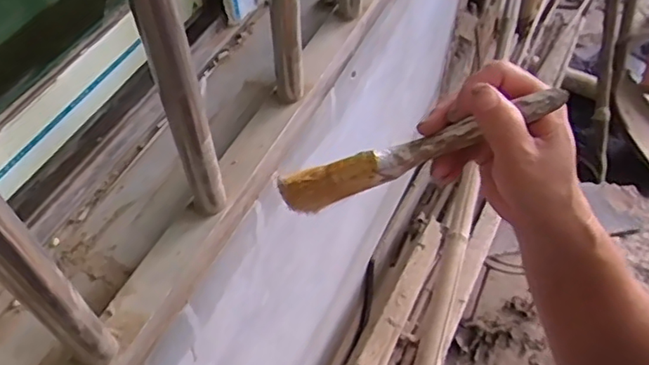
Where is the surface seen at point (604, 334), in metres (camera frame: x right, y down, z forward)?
(0.187, 0.102, 0.375)

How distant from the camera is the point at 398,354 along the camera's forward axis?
1070mm

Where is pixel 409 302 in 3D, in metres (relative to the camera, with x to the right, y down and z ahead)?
(0.162, 0.229, 1.072)

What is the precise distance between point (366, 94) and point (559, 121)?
1.115 ft

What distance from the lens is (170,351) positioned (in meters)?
0.393

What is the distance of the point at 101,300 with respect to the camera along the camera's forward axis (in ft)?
1.276

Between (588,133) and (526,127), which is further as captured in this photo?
(588,133)

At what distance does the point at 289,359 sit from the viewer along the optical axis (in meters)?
0.793

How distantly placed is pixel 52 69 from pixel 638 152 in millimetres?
1812

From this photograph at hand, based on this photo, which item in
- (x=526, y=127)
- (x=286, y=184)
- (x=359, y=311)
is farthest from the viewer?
(x=359, y=311)

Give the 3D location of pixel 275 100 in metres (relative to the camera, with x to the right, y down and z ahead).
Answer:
(-0.040, -0.067, 0.461)

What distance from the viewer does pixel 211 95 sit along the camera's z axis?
19.55 inches

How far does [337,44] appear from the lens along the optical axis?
1.633ft

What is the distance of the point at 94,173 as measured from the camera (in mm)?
437

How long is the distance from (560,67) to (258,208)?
161.8cm

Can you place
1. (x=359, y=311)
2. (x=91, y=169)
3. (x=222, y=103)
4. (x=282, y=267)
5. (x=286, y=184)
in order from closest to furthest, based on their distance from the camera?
(x=286, y=184)
(x=91, y=169)
(x=222, y=103)
(x=282, y=267)
(x=359, y=311)

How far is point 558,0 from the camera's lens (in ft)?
8.584

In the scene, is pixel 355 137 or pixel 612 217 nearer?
pixel 355 137

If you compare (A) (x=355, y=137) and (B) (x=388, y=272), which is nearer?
(A) (x=355, y=137)

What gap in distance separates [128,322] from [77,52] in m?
0.203

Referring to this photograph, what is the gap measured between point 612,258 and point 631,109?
161.9cm

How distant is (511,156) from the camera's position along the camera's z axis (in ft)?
1.031

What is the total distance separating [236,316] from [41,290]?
10.46 inches
